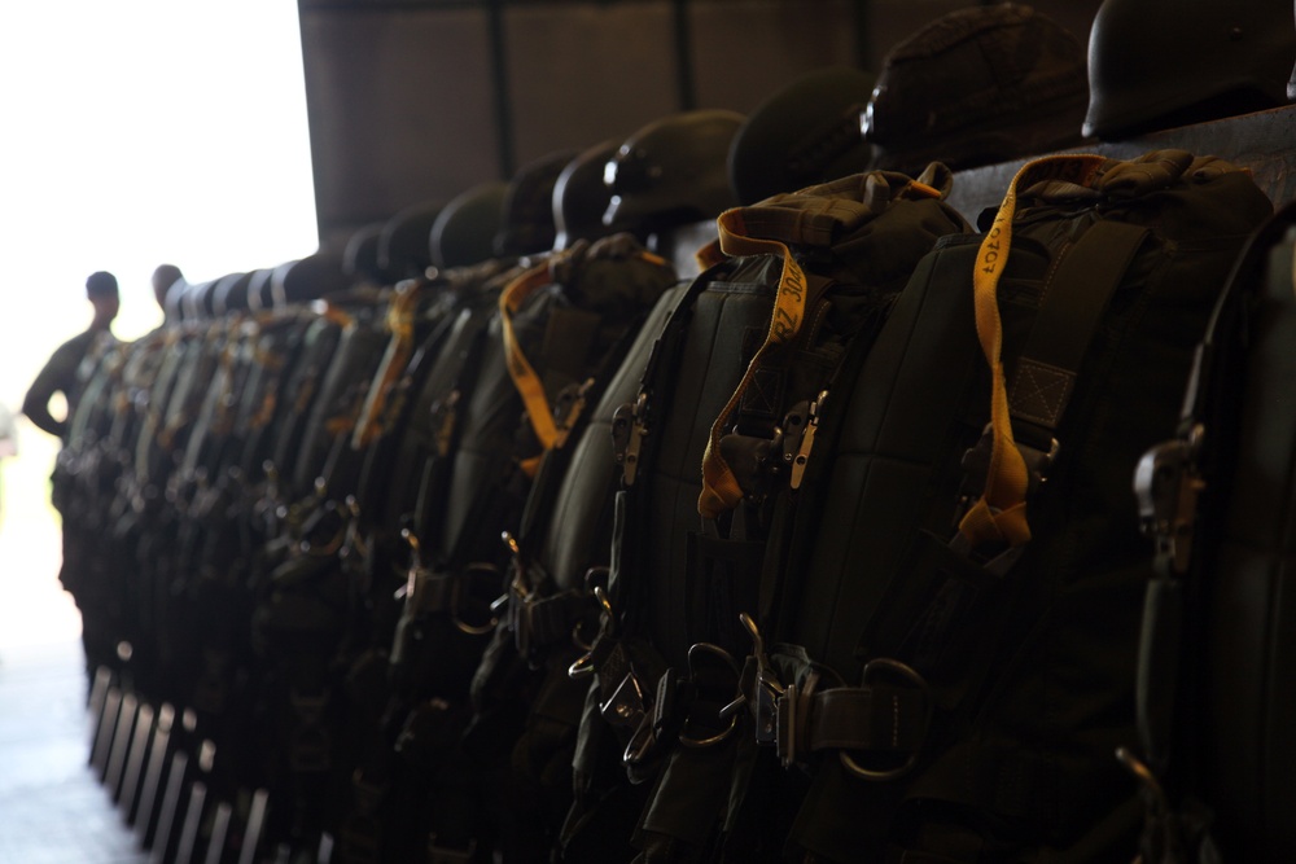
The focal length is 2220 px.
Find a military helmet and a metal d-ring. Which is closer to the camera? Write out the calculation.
Military helmet: pixel (671, 172), depth ~ 310.5 cm
Metal d-ring: pixel (925, 720), depth ~ 167.1 cm
Compare the depths: 167.1 < 310.5
Answer: metal d-ring
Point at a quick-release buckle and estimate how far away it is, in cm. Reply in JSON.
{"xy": [1170, 498], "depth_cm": 147.6}
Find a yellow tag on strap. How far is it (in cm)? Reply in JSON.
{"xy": [1006, 455], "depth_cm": 164.2}
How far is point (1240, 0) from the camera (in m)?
2.09
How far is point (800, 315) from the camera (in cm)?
193.3
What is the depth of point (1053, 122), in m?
2.42
